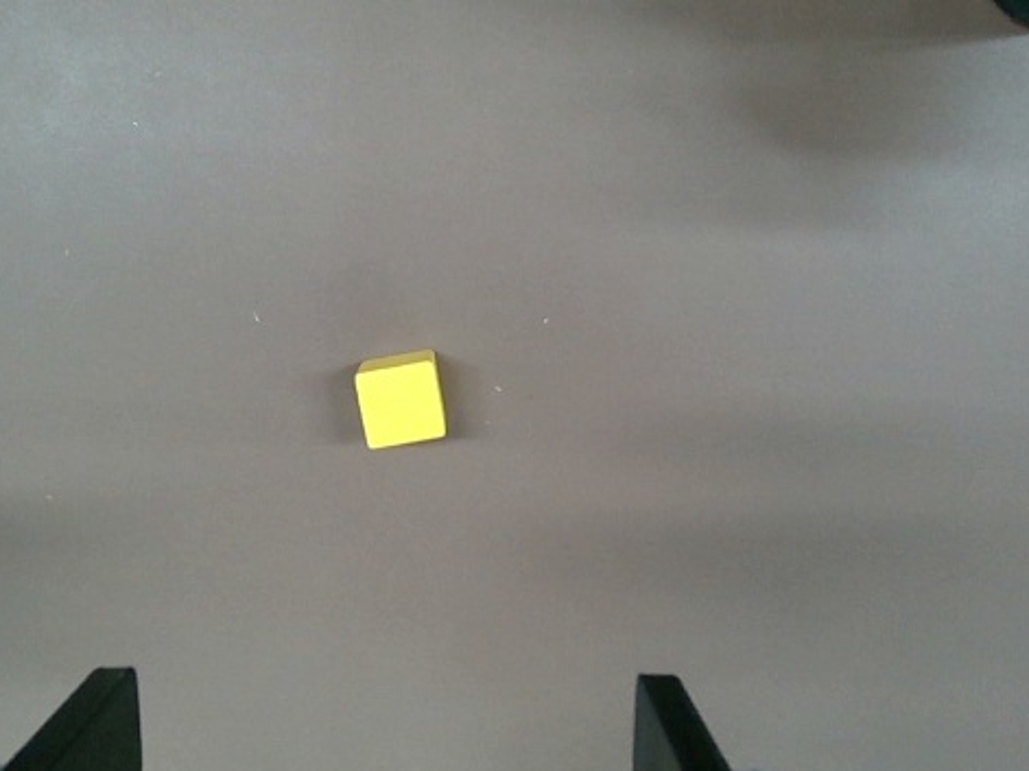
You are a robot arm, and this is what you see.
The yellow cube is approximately 0.049 m in width.
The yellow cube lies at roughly 0.524 m from the camera.
